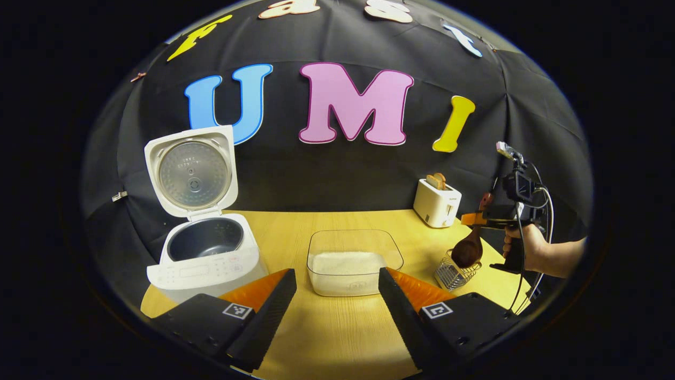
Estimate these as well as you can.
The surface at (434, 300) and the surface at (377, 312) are 316 mm apart.
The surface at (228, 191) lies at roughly 403 mm from the camera.
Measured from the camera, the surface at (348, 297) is 329 mm away.
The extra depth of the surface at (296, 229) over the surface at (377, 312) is 337 mm.
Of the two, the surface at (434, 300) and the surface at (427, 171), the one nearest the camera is the surface at (434, 300).
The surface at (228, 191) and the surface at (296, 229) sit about 310 mm from each other.
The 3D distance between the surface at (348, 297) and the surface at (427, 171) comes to 591 mm.
